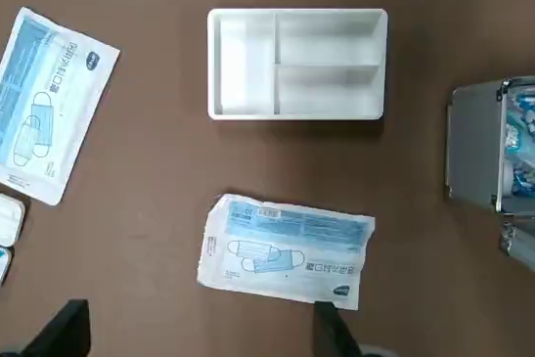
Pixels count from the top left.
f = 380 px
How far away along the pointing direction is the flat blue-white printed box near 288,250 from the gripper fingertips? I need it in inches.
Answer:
15.3 inches.
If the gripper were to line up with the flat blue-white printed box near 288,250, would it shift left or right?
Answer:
Right.
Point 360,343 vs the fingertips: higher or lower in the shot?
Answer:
Lower.
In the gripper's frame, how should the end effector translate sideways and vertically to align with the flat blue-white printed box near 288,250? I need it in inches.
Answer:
Right by 3.7 inches and down by 3.8 inches.
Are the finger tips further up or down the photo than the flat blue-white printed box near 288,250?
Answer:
Down.
